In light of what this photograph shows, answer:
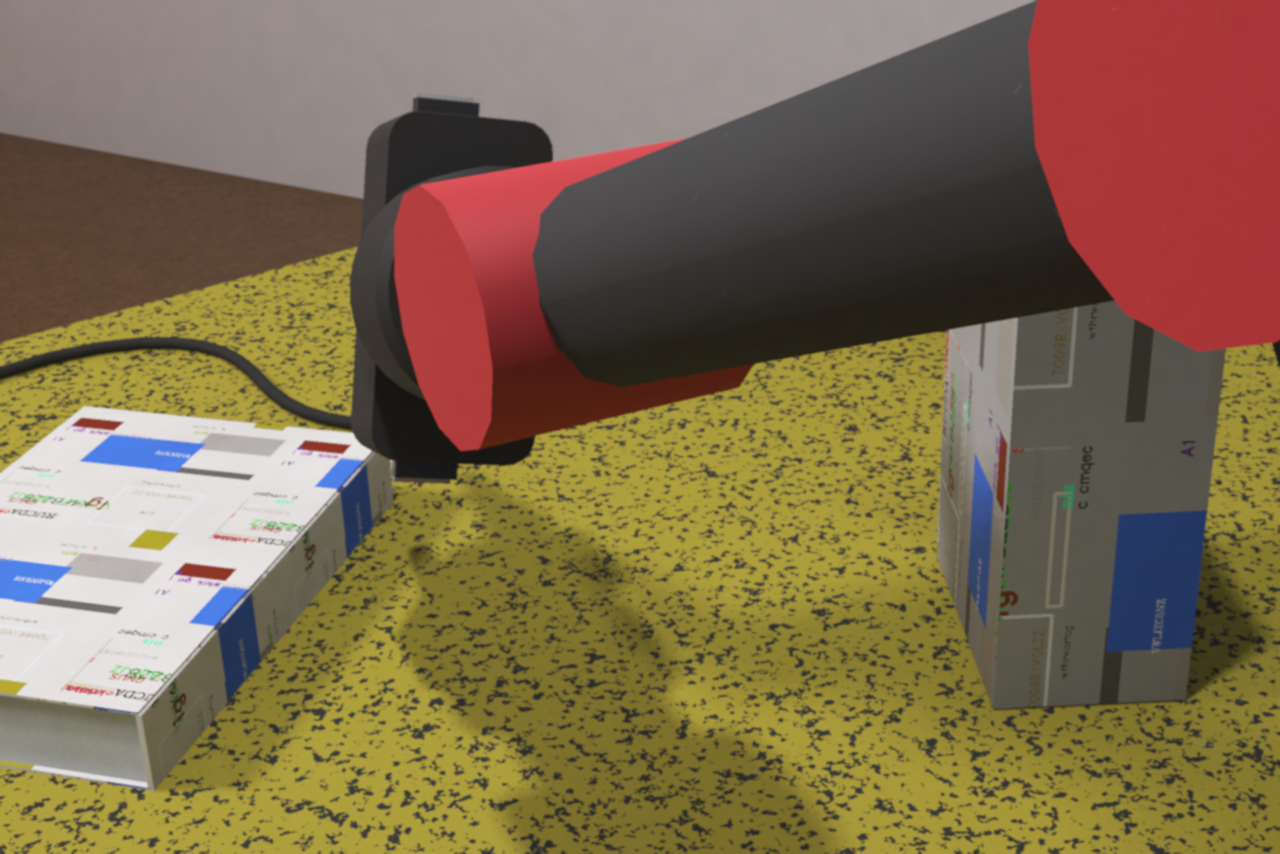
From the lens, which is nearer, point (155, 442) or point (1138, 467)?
point (1138, 467)

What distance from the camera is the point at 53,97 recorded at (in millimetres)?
4225

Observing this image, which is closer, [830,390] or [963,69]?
[963,69]

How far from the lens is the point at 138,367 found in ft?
2.759

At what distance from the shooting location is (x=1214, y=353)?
0.533 metres

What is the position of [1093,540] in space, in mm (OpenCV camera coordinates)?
(134, 33, 558)

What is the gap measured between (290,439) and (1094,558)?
0.305 meters

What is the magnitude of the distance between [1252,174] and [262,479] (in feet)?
1.660

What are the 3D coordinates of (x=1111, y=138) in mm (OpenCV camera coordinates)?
(59, -36, 238)

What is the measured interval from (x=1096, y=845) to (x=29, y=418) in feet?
1.593

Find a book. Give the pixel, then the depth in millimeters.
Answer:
(160, 578), 615 millimeters

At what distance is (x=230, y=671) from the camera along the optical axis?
598 millimetres

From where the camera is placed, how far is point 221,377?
829 millimetres

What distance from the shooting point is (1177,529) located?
557 mm

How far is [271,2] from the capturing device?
3783 millimetres

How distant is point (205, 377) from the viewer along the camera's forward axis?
0.829 metres

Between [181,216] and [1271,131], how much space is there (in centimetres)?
373.4

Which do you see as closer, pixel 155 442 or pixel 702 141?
pixel 702 141
